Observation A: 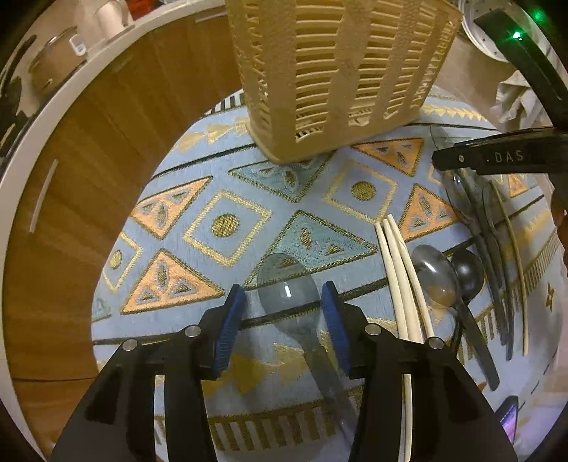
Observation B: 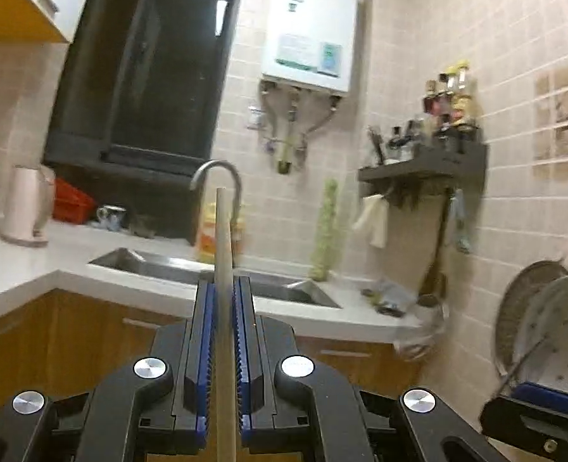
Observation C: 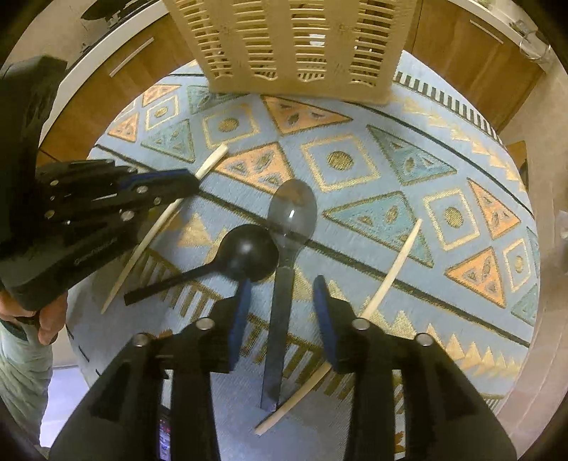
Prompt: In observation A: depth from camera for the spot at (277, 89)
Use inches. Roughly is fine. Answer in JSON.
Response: {"answer_in": 4}

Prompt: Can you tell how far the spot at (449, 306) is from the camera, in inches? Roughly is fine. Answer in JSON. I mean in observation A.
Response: {"answer_in": 5}

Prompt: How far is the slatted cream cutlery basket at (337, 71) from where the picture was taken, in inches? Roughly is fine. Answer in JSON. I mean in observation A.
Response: {"answer_in": 4}

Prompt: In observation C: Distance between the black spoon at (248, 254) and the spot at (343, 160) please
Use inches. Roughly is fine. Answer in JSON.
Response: {"answer_in": 4}

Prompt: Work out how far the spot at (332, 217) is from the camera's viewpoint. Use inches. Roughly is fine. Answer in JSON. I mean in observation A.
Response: {"answer_in": 6}

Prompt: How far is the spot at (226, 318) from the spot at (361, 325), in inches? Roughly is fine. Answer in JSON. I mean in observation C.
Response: {"answer_in": 2}

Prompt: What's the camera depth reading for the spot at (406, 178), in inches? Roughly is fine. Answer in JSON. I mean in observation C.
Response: {"answer_in": 6}

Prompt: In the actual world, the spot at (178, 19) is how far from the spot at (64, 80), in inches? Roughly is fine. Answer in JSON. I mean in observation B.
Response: {"answer_in": 23}

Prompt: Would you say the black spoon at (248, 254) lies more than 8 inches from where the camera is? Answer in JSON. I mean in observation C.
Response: {"answer": false}

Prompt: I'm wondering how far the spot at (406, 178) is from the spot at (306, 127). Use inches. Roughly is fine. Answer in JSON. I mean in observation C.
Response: {"answer_in": 4}

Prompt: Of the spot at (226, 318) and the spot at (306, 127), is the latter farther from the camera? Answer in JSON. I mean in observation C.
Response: {"answer": true}

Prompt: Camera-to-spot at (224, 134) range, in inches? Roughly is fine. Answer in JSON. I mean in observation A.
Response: {"answer_in": 7}

